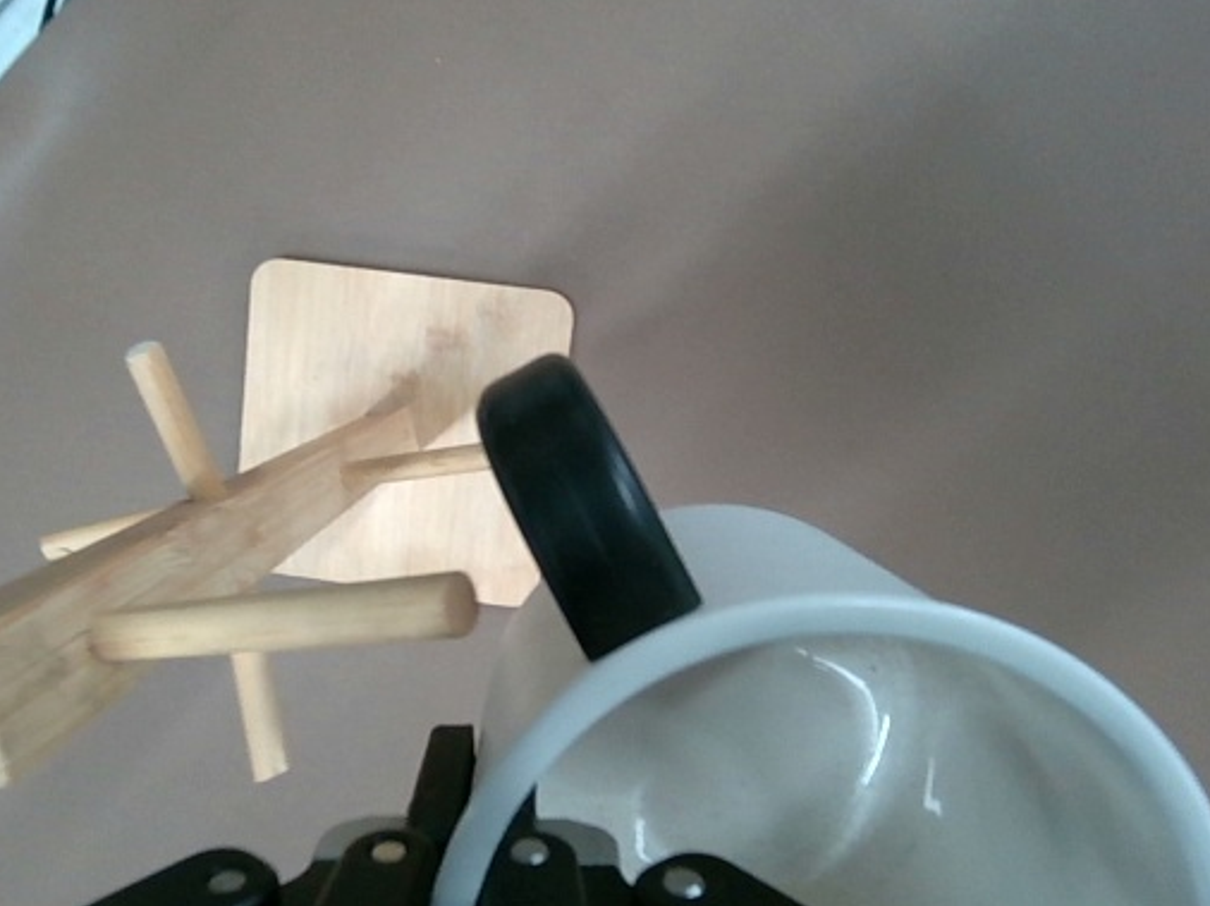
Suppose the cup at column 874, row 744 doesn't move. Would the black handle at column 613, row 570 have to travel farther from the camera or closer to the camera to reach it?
farther
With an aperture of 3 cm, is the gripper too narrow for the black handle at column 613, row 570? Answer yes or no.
no
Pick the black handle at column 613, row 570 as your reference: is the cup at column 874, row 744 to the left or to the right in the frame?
right
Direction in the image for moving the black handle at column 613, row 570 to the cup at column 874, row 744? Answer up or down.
down
